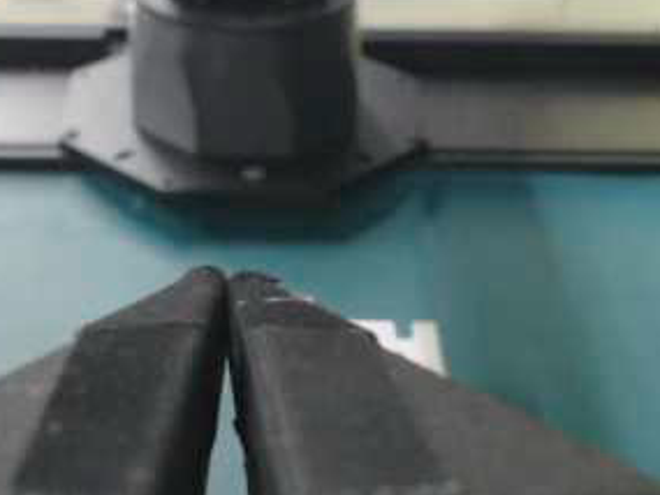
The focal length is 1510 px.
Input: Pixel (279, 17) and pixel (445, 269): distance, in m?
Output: 0.139 metres.
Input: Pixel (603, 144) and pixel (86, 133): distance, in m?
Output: 0.275 metres.
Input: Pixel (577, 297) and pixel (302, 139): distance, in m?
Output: 0.151 metres.
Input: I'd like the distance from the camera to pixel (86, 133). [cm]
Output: 76.7 centimetres.
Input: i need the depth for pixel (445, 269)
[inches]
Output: 27.6 inches.
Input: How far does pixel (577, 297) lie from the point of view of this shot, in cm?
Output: 68.4 centimetres.
